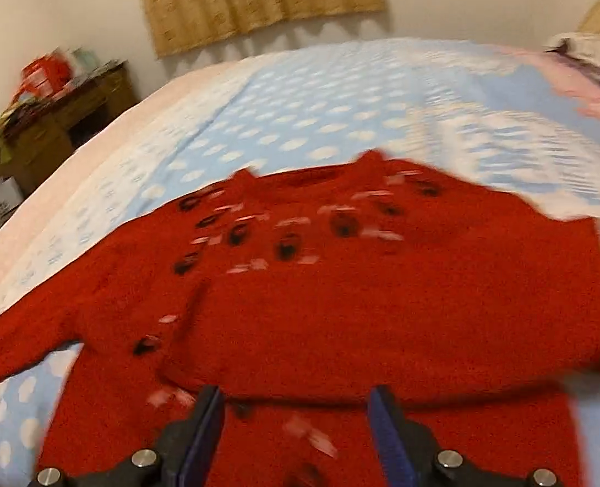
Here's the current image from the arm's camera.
[INFO] depth reading for the surface at <392, 153>: 14.1 inches
[INFO] shallower of the surface at <283, 75> and the surface at <275, 197>: The surface at <275, 197>
[INFO] camera distance the surface at <151, 393> minus the surface at <240, 479>: 1.6 inches
[INFO] the surface at <275, 197> ↔ the surface at <240, 479> distance: 9.9 inches
[INFO] the surface at <91, 481> z distance from camera: 2.1 inches
[INFO] the surface at <402, 96> depth from viewpoint: 20.1 inches
